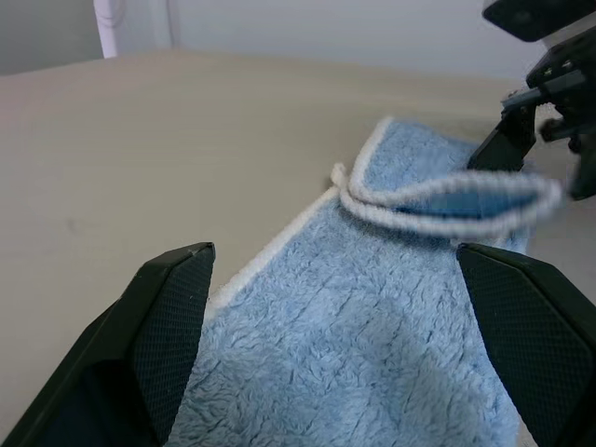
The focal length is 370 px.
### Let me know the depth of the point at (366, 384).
about 11.3 cm

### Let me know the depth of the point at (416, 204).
about 18.2 cm

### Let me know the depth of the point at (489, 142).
about 22.6 cm

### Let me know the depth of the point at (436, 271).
about 15.5 cm

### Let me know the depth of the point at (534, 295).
about 7.0 cm

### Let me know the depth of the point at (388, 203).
about 18.6 cm

